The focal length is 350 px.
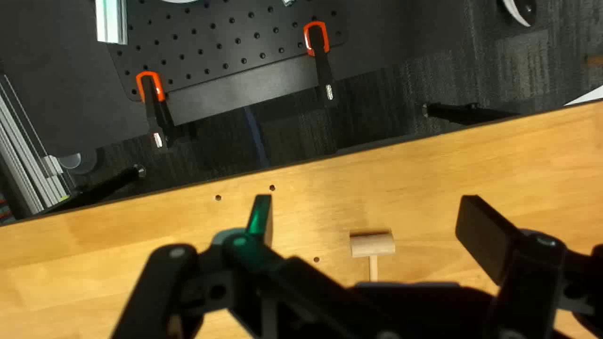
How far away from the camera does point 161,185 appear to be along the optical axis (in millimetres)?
1390

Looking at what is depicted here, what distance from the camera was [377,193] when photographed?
1.634 ft

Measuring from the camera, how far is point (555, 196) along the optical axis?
0.50m

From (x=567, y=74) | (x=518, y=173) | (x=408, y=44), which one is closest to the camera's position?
(x=408, y=44)

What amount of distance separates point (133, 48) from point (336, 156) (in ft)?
0.99

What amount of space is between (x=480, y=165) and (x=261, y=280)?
0.47 metres

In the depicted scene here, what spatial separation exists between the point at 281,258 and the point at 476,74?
1401mm

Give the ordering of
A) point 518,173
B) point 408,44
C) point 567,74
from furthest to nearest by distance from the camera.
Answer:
point 567,74, point 518,173, point 408,44

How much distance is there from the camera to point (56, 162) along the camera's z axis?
1284mm

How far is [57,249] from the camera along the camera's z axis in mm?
519

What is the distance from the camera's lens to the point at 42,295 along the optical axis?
53.8 centimetres

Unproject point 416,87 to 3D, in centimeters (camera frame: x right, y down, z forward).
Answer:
(42.3, -31.4, 129.1)

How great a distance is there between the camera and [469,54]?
1261 mm

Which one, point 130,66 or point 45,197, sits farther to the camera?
point 45,197

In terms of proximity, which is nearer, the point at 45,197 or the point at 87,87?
the point at 87,87

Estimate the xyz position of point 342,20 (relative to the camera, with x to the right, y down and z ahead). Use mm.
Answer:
(50, -192, 441)

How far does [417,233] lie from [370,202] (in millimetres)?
88

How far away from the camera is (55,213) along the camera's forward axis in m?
0.51

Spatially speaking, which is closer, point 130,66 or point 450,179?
point 130,66

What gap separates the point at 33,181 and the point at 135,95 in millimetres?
1147

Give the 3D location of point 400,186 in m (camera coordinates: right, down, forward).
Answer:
(0.140, 0.022, 0.496)

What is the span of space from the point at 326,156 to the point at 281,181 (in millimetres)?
73

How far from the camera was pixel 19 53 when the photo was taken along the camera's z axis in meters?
0.45
